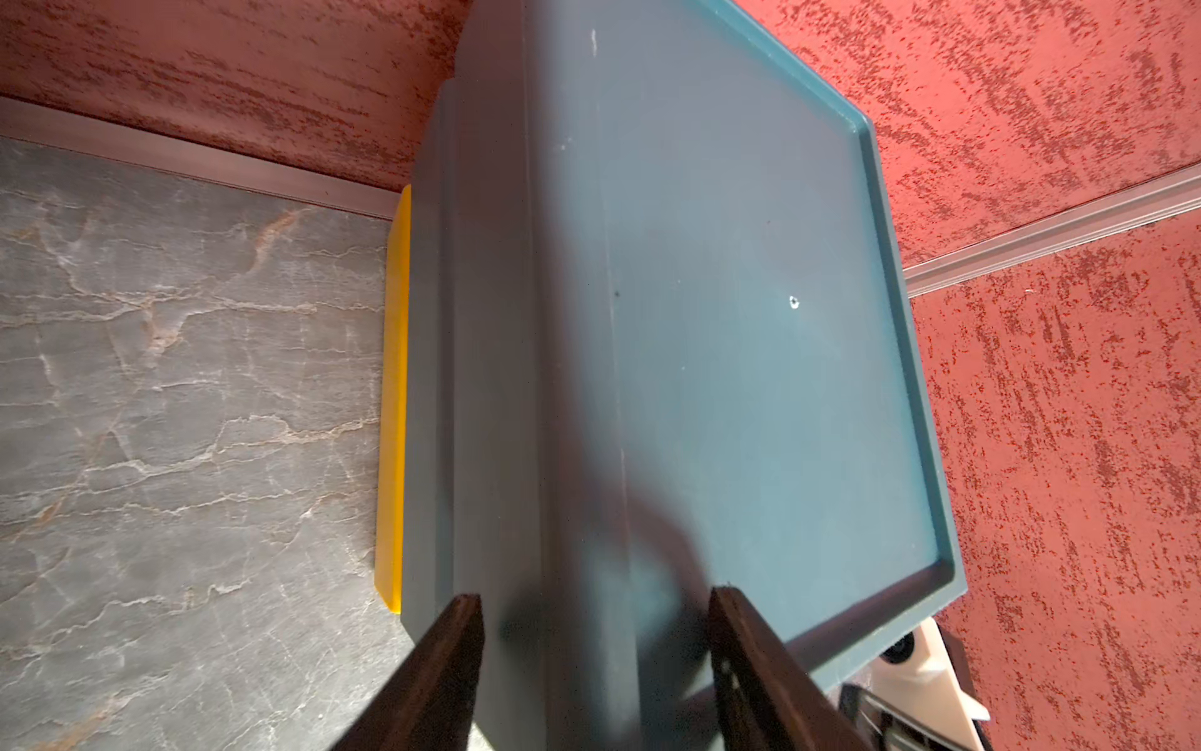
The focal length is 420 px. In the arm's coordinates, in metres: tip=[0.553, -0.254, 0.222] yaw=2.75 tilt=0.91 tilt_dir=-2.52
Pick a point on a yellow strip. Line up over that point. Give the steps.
Yellow strip: at (390, 512)
Going straight down, the gripper lands at: (596, 611)
Offset right in the picture ≈ -0.019 m
Offset up in the picture ≈ 0.016 m
Picture right, in the arm's axes = (cos(yaw), sin(yaw)) = (cos(2.75), sin(2.75)) = (-0.924, 0.382)
Picture up, in the arm's axes = (-sin(yaw), cos(yaw)) = (-0.382, -0.924)
Move = offset right × picture right + offset up × picture up = -0.019 × (-0.924, 0.382) + 0.016 × (-0.382, -0.924) = (0.011, -0.022) m
Target = tip + move = (0.553, -0.254) + (0.011, -0.022) = (0.564, -0.276) m
Distance to move = √(0.011² + (-0.022)²) = 0.025 m
Lined up already (within 0.02 m)? 0.025 ≥ 0.02, so no
